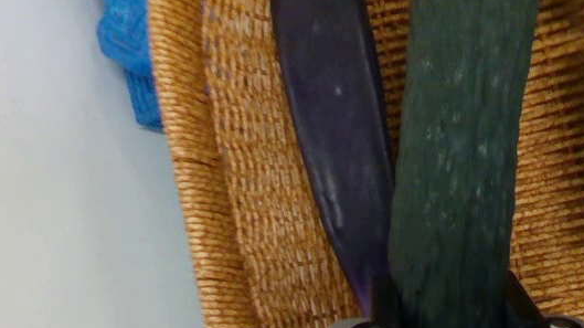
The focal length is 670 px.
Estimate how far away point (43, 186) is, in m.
0.409
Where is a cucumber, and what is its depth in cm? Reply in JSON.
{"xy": [474, 19], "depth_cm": 15.9}
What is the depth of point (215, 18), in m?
0.269
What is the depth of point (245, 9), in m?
0.276
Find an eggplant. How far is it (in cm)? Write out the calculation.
Position in the image: (331, 80)
Endpoints: (299, 146), (385, 131)
Size in the image = √((385 - 299)² + (146 - 131)²) = 87 px
Physical size ≈ 3.4 cm
Depth = focal length · physical size / size in the image = 670 · 3.4 / 87 = 26.2 cm
